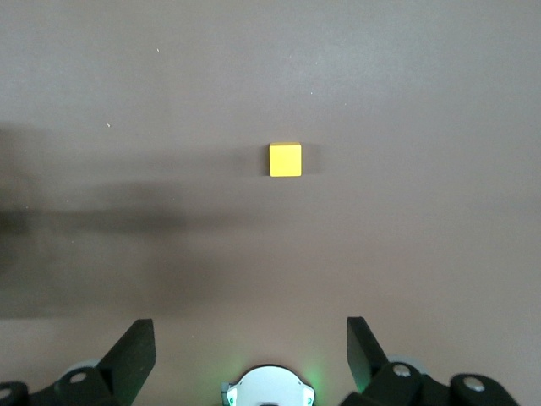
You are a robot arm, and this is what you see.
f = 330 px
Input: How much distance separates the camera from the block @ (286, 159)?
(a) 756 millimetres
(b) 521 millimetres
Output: b
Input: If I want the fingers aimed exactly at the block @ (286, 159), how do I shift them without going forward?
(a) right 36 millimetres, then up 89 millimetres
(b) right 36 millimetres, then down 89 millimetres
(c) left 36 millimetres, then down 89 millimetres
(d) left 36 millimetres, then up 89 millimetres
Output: a
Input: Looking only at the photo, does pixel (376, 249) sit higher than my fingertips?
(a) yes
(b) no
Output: a
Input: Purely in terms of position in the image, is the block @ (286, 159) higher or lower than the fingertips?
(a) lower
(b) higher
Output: b
